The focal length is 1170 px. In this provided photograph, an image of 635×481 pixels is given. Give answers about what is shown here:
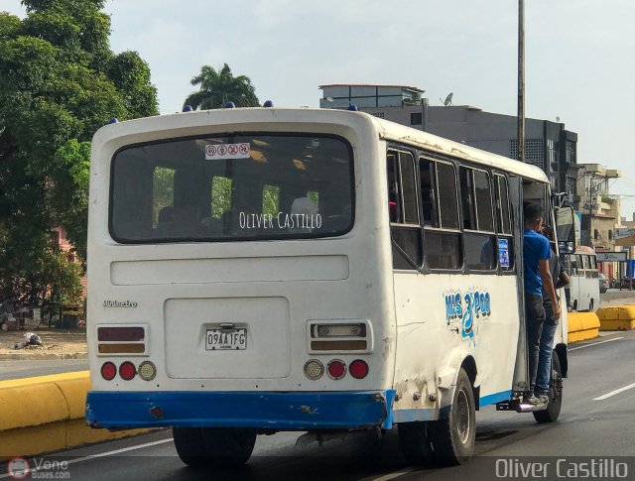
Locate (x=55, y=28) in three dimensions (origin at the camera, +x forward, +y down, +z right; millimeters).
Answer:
(35781, -6472, -8000)

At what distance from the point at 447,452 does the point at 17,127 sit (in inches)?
1056

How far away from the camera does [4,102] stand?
33969mm

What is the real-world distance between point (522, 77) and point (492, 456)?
76.7 ft

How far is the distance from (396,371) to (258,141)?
6.45 ft

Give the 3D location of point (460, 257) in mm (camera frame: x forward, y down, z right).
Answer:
(9992, 144, 1220)

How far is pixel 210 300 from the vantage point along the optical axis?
8461mm

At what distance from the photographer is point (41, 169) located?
3416 centimetres

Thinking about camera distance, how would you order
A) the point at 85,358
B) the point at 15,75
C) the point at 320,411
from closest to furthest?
the point at 320,411 → the point at 85,358 → the point at 15,75

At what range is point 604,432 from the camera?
459 inches

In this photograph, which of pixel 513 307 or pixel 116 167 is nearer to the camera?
pixel 116 167

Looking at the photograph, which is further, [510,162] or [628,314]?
[628,314]

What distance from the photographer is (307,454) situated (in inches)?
420

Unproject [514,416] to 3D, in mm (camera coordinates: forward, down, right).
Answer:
(13641, 2041, 2289)

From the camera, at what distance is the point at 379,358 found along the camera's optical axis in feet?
26.3

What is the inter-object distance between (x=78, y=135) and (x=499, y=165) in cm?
2468

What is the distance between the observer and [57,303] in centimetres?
3869

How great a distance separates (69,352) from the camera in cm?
2872

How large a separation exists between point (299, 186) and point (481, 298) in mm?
2621

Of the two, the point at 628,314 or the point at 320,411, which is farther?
the point at 628,314

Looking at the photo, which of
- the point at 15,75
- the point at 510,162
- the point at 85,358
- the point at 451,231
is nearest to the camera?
the point at 451,231

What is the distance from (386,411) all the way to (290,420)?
2.23 feet

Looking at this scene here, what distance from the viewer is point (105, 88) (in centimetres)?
3553
